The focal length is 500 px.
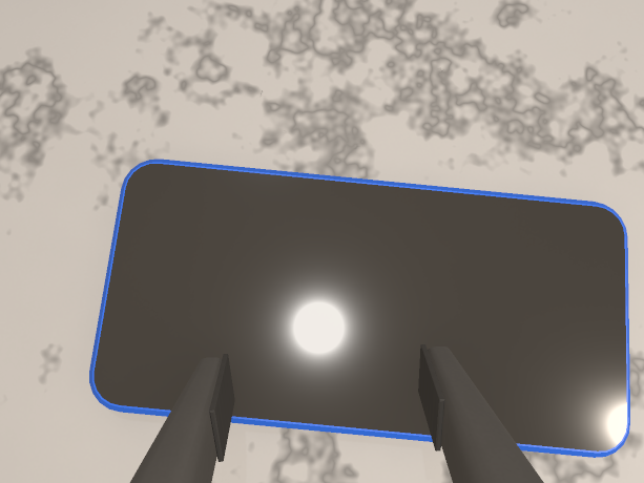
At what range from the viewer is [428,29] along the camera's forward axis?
16.4cm

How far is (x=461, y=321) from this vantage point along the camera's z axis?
5.47 inches

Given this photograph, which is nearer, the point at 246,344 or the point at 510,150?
the point at 246,344

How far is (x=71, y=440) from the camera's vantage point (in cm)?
13.9

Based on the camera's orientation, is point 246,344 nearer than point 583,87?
Yes

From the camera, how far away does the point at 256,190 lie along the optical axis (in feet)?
0.47

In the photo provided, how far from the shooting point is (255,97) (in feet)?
0.52

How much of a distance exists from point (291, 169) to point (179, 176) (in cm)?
3.4

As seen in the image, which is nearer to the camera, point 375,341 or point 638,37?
point 375,341

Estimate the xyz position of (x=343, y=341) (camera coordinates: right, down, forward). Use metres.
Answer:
(0.006, 0.028, 0.137)

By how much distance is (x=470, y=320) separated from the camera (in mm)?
139

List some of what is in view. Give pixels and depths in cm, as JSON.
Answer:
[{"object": "phone", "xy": [366, 302], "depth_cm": 13.9}]

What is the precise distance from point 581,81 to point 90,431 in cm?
18.4

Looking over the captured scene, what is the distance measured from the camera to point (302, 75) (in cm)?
16.0

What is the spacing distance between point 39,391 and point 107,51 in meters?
0.11

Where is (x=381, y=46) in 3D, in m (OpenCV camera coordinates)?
(0.020, -0.064, 0.162)

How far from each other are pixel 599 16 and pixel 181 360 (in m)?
0.17

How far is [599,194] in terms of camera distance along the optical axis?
0.509 feet
